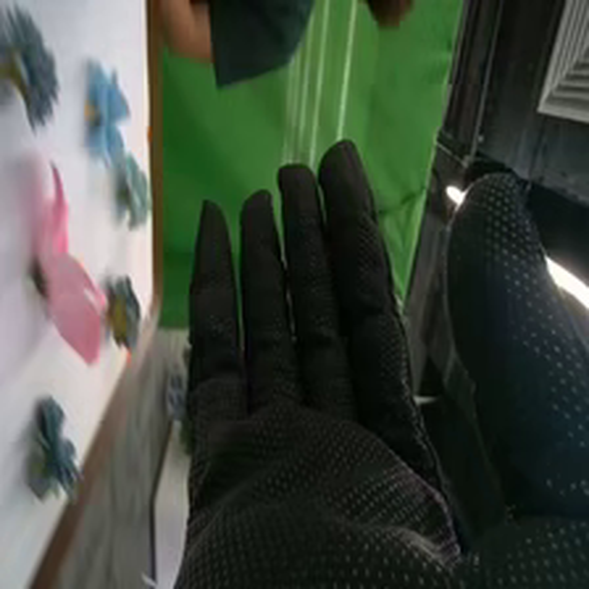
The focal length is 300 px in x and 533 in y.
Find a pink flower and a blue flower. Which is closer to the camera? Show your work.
Pink flower: pixel (77, 306), depth ≈ 19.9 cm
Blue flower: pixel (106, 106), depth ≈ 24.7 cm
Compare the depths: 19.9 < 24.7
Closer: pink flower
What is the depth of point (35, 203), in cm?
19.8
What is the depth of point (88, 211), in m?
0.259
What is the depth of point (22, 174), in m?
0.186
